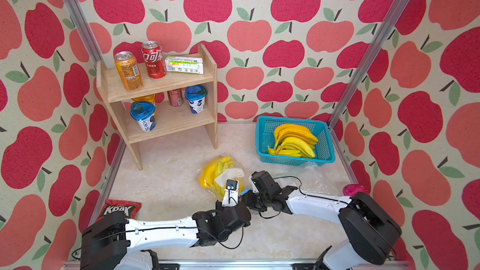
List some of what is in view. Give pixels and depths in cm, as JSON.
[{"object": "yellow bananas in basket", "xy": [301, 150], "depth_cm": 103.7}, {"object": "wooden two-tier shelf", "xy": [174, 104], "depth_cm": 98.8}, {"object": "small red can", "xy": [175, 98], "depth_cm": 96.1}, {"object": "orange drink can", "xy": [126, 62], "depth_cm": 65.4}, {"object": "white green box", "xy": [173, 64], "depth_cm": 78.3}, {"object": "yellow container on shelf", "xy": [150, 98], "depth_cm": 89.2}]
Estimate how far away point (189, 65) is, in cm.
77.7
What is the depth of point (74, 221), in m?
0.827
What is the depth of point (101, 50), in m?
0.943
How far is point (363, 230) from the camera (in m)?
0.450
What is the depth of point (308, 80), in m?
1.071
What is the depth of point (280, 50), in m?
0.958
